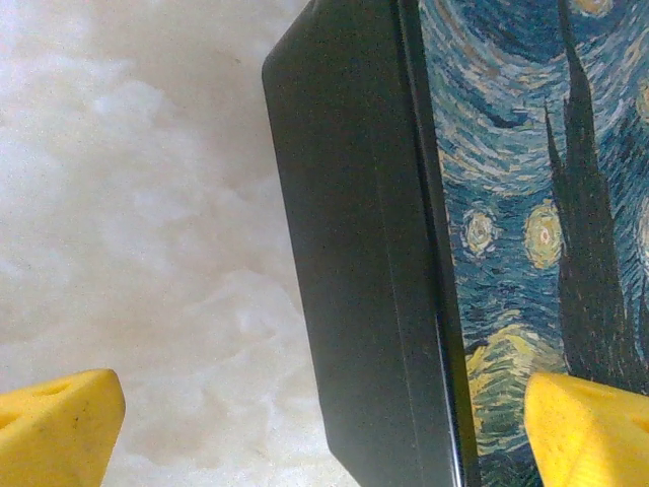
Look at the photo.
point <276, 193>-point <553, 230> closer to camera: point <553, 230>
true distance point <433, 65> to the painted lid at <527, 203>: 3.8 cm
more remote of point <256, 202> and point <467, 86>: point <256, 202>
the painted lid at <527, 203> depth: 9.0 cm
